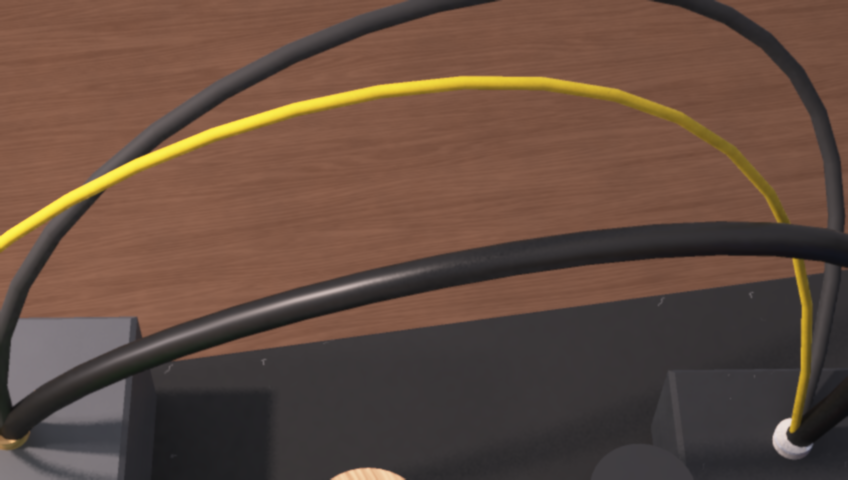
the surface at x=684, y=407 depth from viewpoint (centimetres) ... 61
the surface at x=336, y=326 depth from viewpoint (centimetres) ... 149
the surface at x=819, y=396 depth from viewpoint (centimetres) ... 61
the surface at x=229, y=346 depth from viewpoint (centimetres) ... 147
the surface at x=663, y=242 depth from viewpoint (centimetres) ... 47
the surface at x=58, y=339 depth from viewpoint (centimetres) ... 60
